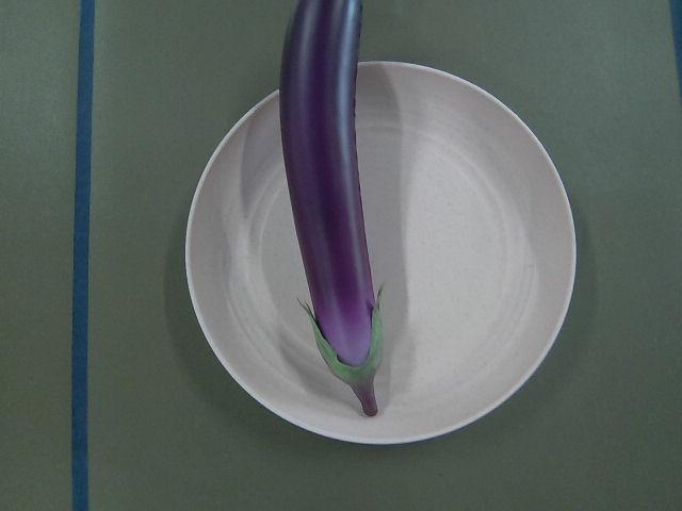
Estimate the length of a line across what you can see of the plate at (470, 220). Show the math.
Actual span ≈ 22.8 cm
Edges: (197, 316), (566, 194)
Span in pixels = sqrt((566 - 197)^2 + (316 - 194)^2) = 389 px
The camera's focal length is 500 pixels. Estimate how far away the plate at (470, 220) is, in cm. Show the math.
Depth = focal length * actual span / span in pixels = 500 * 22.8 / 389 = 29.3 cm
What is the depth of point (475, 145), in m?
0.316
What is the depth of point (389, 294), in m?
0.311
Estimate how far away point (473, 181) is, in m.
0.318
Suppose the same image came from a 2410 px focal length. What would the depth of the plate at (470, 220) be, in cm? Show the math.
Depth = focal length * actual span / span in pixels = 2410 * 22.8 / 389 = 141.3 cm
